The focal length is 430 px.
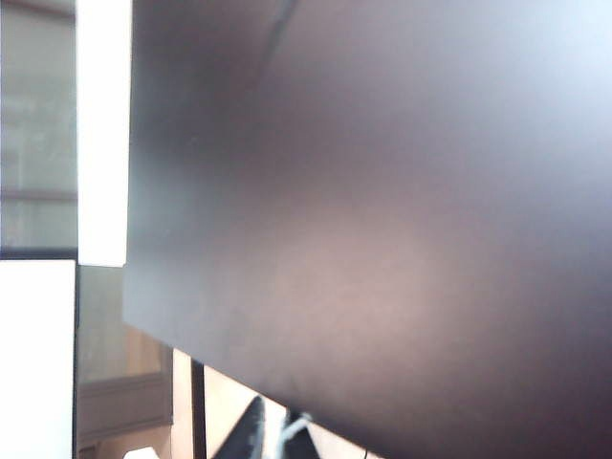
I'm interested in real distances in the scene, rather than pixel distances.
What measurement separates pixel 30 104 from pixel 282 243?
7.391ft

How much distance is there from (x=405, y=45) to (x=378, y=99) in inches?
0.48

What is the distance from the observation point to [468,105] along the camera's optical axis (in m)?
0.078

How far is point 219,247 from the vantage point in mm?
164

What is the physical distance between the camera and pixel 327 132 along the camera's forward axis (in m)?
0.112

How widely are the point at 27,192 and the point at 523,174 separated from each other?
228.3 cm

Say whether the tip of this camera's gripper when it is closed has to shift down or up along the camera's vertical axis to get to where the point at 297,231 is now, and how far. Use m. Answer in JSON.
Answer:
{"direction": "up", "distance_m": 0.036}

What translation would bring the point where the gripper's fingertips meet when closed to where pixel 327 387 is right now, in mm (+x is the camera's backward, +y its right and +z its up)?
(-12, 13, -2)

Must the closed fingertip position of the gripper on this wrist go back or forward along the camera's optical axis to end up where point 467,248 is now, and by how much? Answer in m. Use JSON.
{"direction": "back", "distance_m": 0.018}

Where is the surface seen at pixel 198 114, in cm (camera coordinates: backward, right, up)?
(-18.5, -4.8, 4.8)

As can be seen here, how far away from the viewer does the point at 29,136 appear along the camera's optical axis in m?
1.936

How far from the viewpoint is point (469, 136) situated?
7.7cm

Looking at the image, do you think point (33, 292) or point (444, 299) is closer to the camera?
point (444, 299)

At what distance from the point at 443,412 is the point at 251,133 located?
0.104 meters

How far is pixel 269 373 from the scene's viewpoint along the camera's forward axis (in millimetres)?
129

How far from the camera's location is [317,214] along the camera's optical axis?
0.381 feet

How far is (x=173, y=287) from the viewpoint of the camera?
7.90 inches

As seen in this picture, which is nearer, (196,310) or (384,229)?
(384,229)

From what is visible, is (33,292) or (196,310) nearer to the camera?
(196,310)

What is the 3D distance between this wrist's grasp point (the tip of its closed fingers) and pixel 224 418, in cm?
131.8

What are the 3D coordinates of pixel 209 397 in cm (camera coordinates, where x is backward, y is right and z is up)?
(-134.4, -31.3, -52.1)

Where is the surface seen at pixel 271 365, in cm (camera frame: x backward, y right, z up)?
(-12.9, -1.2, -4.1)

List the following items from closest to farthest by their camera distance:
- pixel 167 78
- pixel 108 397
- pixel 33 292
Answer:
pixel 167 78, pixel 33 292, pixel 108 397

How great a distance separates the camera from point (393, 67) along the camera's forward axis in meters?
0.093

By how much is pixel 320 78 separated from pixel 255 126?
0.038 m

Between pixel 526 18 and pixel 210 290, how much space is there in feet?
0.442

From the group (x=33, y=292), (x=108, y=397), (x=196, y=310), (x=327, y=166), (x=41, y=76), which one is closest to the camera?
(x=327, y=166)
